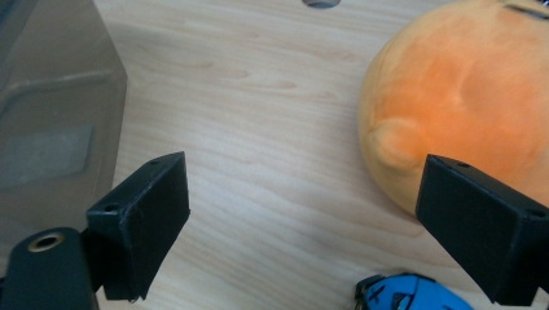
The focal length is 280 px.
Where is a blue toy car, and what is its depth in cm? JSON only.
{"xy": [407, 291], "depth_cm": 14.8}
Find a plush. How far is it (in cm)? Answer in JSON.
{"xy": [455, 97], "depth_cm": 12.9}
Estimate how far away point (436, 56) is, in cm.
14.0
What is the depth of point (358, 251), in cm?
17.9
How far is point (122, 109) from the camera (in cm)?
25.4
